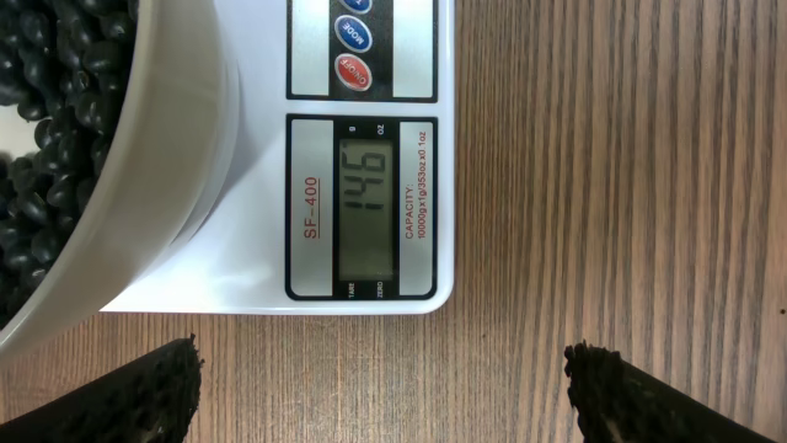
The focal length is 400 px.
1. The blue button seen at x=353, y=35: lateral and vertical shift needed to align the TCP in centimetres?
Left by 1.5 centimeters / up by 7.0 centimeters.
2. How far away is the scale seen at x=324, y=239 from the hand's fingertips in centimetres?
6.3 centimeters.
3. How far forward is the blue button seen at x=353, y=35, measured from the fingertips along where the gripper points in centimetres?
9.2 centimeters.
4. I'm trying to aim at the red button seen at x=353, y=73 — tell me the sideways and up/down shift. In centimetres, please.
Left by 1.5 centimeters / up by 5.7 centimeters.
5. What lateral offset separates the bowl seen at x=154, y=197 from the gripper's fingertips in centimetres?
Left by 5.3 centimeters.
6. If the hand keeps moving straight where it points, how far until the fingertips are level with the bowl seen at x=154, y=197 in centimetres?
1.1 centimeters.
7. Homework: in the wrist camera image, how far above or below the gripper axis is the bowl seen at x=154, y=197 in centimetres?
Up by 3.8 centimeters.
